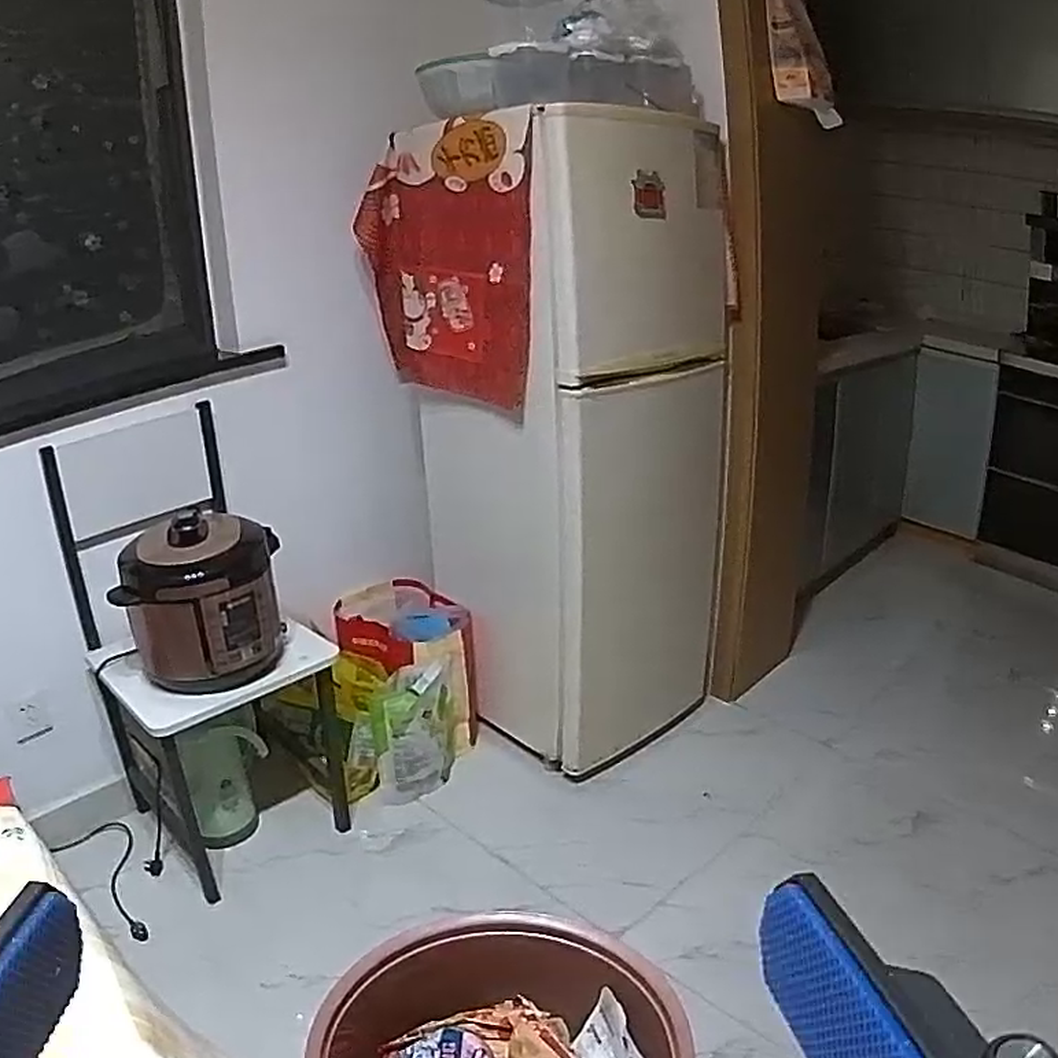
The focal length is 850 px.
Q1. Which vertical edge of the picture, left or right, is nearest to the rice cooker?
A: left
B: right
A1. A

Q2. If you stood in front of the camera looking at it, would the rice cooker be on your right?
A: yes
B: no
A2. A

